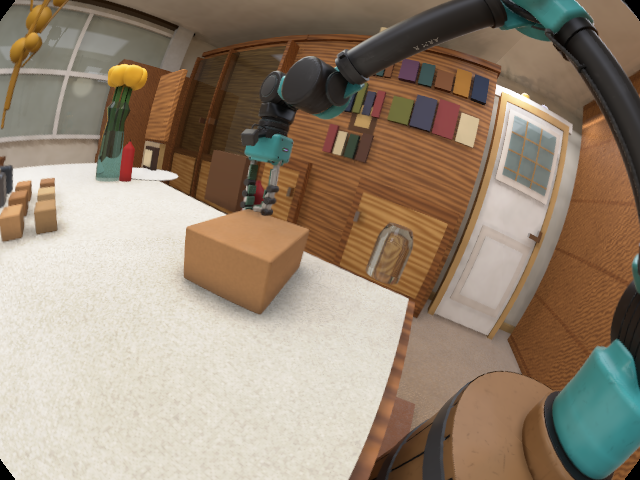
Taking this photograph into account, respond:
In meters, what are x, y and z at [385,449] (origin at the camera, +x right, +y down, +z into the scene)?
(0.273, 0.873, 0.669)

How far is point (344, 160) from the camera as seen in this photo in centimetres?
189.8

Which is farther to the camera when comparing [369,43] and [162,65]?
[162,65]

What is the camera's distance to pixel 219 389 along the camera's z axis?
0.570 feet

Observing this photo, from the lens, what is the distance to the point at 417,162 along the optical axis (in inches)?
64.85

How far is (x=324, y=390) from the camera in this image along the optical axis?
0.690 ft

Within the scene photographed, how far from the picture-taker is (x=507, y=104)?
1.35 metres

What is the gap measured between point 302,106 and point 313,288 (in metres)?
0.31

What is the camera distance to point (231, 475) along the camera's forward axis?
10.0 centimetres

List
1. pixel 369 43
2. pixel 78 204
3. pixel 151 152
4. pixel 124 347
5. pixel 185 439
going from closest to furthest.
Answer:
pixel 185 439
pixel 124 347
pixel 369 43
pixel 78 204
pixel 151 152

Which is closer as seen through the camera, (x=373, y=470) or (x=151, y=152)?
(x=373, y=470)

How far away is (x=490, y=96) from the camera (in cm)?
126.3

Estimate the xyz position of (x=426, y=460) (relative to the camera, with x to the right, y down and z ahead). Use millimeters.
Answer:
(117, 243, 155)

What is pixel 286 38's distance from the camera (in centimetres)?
184.4

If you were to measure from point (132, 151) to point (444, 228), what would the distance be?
6.137 ft

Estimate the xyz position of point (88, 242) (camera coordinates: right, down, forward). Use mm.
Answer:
(-429, 5, 281)

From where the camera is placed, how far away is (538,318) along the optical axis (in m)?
1.36

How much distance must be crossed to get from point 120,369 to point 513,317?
3059 mm

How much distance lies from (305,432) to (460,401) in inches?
7.81

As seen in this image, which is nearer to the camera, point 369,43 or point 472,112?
point 369,43

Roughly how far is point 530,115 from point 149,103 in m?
4.28

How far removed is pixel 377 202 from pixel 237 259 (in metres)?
1.55

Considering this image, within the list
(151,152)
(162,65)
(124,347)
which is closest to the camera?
(124,347)
